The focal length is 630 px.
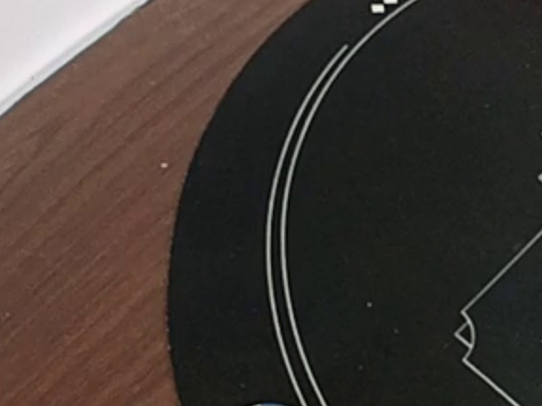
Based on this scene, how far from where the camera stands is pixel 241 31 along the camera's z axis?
1.204 ft

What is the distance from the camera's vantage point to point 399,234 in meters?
0.259

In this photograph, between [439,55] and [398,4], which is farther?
[398,4]

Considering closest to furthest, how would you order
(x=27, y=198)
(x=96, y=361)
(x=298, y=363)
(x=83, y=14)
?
(x=298, y=363)
(x=96, y=361)
(x=27, y=198)
(x=83, y=14)

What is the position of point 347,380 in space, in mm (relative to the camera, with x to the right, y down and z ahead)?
(27, 66, 229)

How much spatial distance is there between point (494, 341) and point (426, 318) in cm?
2.8

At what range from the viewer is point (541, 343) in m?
0.216

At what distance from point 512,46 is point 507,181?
0.089 meters

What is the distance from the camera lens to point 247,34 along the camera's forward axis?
36.3 cm

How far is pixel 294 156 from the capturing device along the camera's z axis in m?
0.297

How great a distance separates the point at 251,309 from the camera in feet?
0.840

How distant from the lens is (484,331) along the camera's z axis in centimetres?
22.5

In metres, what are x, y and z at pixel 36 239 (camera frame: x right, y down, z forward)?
(-0.120, 0.018, 0.311)

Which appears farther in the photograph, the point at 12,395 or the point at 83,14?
the point at 83,14

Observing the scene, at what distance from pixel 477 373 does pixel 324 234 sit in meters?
0.088

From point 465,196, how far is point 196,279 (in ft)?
0.396

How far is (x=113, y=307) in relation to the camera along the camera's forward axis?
0.276 meters

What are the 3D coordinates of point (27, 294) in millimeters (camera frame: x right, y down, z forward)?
(-119, 43, 293)

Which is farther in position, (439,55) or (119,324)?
(439,55)

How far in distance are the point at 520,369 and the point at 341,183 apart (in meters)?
0.114

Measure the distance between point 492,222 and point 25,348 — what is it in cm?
21.5

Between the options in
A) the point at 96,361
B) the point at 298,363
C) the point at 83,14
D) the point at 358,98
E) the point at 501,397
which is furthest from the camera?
the point at 83,14

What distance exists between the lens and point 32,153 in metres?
0.351
